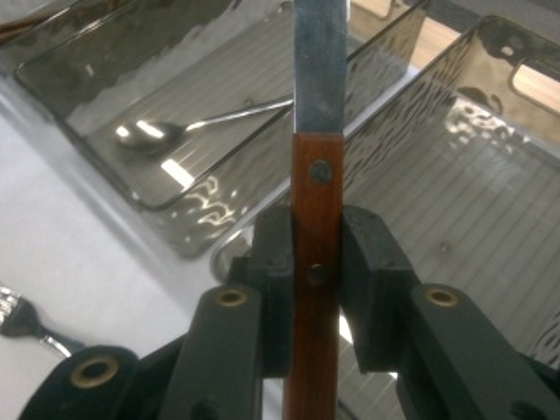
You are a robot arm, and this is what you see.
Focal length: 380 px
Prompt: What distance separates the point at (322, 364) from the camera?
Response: 8.9 cm from the camera.

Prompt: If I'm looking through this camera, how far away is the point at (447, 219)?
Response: The camera is 26.9 cm from the point at (447, 219).

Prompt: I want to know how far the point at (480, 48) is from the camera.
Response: About 28.4 cm from the camera.

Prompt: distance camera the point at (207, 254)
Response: Its depth is about 26.2 cm.

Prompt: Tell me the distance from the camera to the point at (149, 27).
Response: Its depth is about 30.0 cm.

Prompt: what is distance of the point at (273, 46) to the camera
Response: Approximately 35.9 cm.

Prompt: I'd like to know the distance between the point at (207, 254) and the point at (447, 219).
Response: That's roughly 17.0 cm.

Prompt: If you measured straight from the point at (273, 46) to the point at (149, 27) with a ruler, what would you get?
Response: About 11.4 cm.

